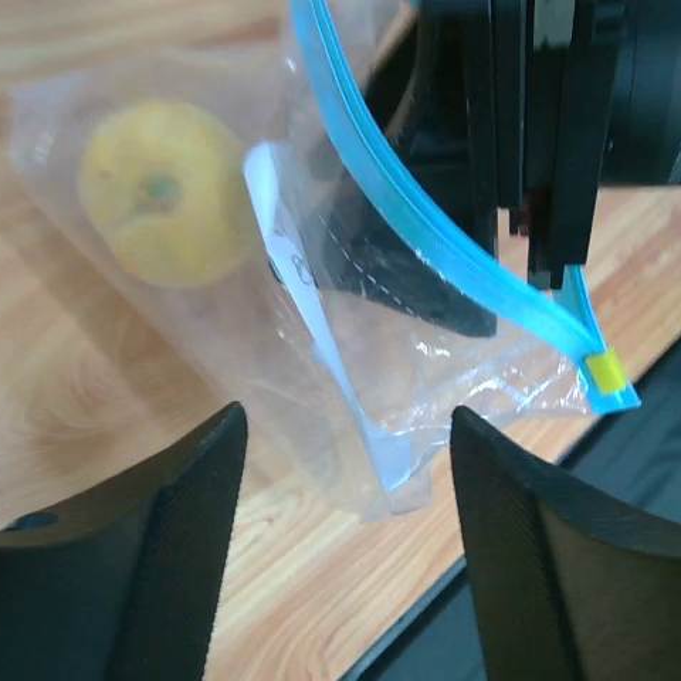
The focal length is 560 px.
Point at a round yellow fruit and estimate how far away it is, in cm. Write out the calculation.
Location: (163, 192)
Opposite edges: (150, 101), (180, 287)
Size in pixels = √((180 − 150)² + (287 − 101)²) = 188 px
Physical size ≈ 7.6 cm
Distance = focal length × physical size / size in pixels = 560 × 7.6 / 188 = 22.6 cm
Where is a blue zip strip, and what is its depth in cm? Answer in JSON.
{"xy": [334, 92], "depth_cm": 12.2}
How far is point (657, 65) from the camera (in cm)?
11.7
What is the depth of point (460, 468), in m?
0.14
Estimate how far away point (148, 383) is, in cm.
21.3
